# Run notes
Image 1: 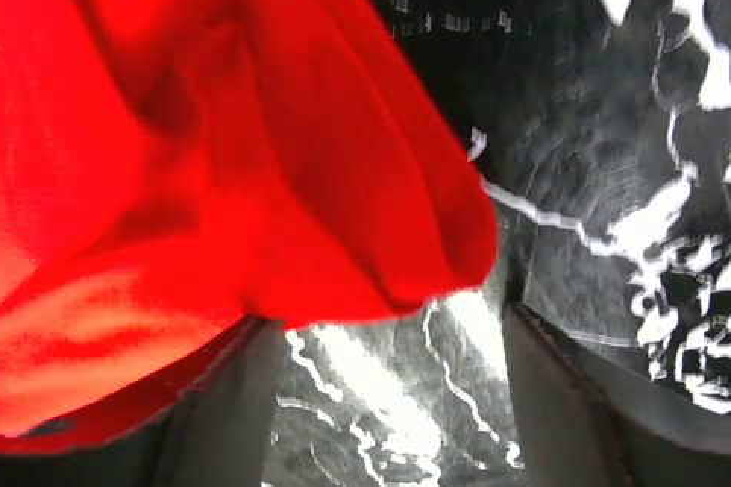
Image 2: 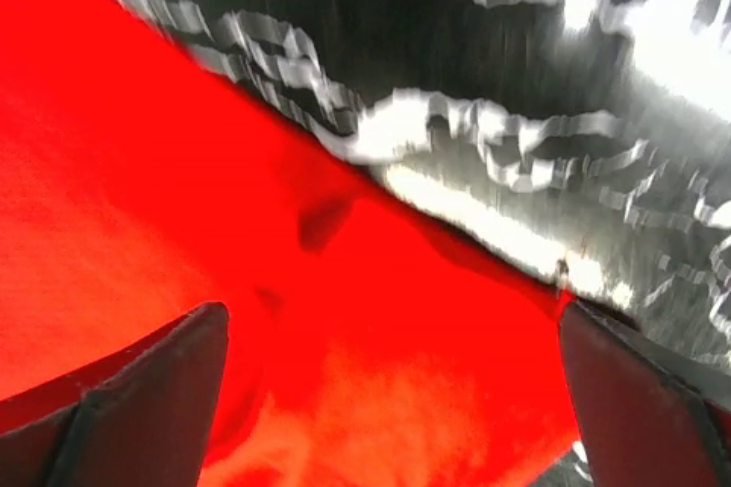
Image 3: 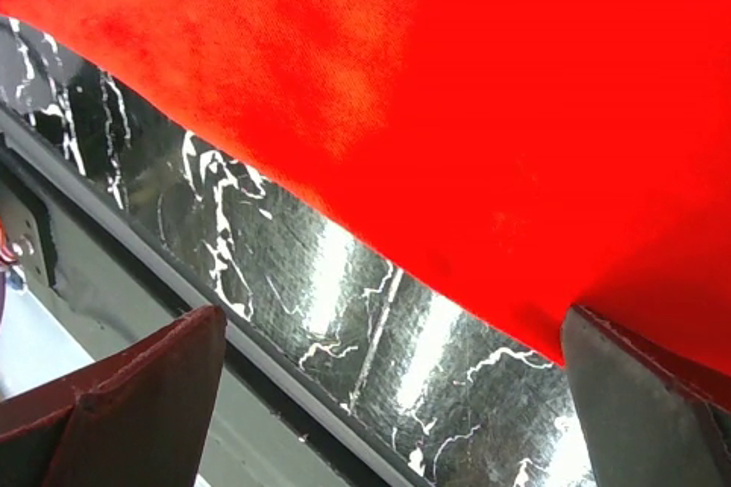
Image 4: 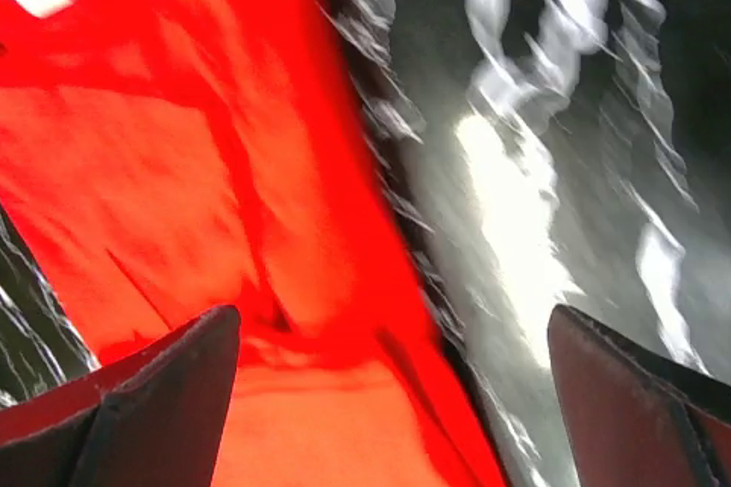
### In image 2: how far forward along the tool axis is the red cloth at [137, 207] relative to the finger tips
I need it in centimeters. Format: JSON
{"estimate_cm": 5.3}

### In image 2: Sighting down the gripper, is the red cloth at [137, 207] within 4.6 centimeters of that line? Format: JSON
{"estimate": false}

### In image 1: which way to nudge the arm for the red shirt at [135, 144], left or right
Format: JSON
{"estimate": "left"}

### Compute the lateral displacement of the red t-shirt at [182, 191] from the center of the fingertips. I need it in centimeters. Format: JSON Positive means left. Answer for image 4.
{"left_cm": 9.5}

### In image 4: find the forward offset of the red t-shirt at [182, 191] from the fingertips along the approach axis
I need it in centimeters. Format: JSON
{"estimate_cm": 10.9}

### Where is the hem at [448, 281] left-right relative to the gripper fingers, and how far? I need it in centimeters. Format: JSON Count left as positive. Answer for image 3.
{"left_cm": -1.5}

